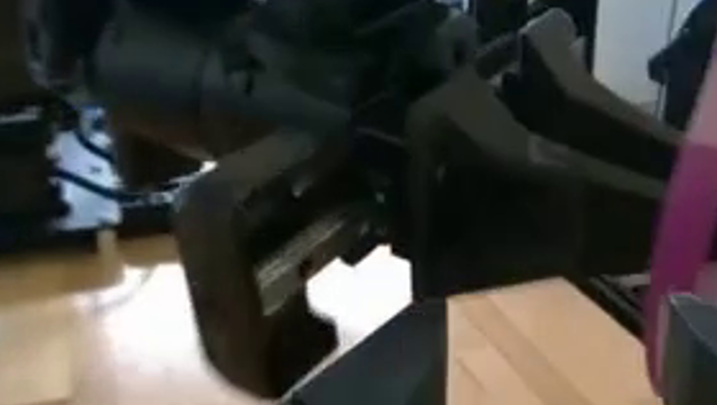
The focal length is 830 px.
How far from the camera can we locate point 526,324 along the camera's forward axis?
0.541 metres

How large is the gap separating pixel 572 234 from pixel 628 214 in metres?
0.015

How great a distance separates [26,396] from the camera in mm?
470

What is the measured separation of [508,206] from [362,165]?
0.129 feet

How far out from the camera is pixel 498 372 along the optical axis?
49.2 centimetres

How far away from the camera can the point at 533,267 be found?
0.220 metres

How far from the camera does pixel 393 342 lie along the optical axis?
8.8 cm

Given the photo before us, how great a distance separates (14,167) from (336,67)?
17.34 inches

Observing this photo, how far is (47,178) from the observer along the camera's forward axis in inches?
24.23

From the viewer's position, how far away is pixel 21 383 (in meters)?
0.479

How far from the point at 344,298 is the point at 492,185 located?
37.4 cm

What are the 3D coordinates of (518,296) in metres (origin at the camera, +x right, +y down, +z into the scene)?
(0.114, 0.066, 0.576)

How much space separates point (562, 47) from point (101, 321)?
0.378 meters

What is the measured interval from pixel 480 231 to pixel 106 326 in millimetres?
374

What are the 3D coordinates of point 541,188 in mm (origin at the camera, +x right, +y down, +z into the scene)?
(47, -4, 208)

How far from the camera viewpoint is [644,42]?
322.9 centimetres

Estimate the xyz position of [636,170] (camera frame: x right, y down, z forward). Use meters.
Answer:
(0.081, -0.009, 0.234)

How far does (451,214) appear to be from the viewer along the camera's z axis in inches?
8.43
